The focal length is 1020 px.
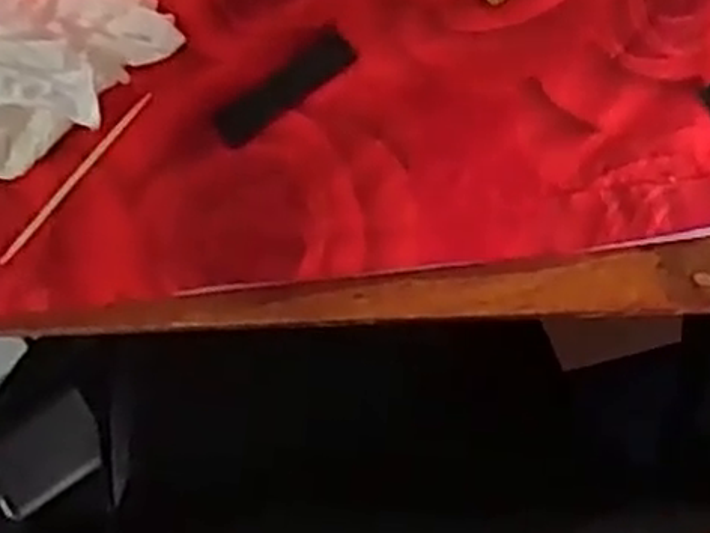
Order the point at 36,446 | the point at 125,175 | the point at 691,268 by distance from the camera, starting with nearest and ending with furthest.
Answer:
the point at 691,268, the point at 125,175, the point at 36,446

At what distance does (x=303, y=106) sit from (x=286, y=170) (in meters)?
0.021

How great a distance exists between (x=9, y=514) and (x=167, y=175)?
401 millimetres

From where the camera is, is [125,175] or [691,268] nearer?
[691,268]

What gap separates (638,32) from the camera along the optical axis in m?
0.296

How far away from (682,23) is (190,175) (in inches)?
6.10

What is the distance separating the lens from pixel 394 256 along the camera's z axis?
0.976ft

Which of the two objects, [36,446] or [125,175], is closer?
[125,175]

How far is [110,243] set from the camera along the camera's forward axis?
31.1cm

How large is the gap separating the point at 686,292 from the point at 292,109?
5.09 inches

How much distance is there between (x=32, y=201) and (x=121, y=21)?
58 mm

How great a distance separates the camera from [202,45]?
0.314 m

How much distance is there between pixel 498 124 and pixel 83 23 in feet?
0.406

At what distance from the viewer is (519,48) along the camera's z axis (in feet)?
0.988

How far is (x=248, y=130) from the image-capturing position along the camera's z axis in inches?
12.25

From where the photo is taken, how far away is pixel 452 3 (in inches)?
12.08

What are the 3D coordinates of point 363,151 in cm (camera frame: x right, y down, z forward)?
(0.3, -3.4, 30.4)

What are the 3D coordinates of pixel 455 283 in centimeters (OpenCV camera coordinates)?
(3.0, 0.5, 29.7)

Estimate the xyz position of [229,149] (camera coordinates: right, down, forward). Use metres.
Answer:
(-0.036, -0.035, 0.312)

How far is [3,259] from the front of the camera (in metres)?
0.310

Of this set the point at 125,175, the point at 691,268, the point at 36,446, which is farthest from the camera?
the point at 36,446

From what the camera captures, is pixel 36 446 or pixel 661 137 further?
pixel 36 446

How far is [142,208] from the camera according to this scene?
1.021 feet
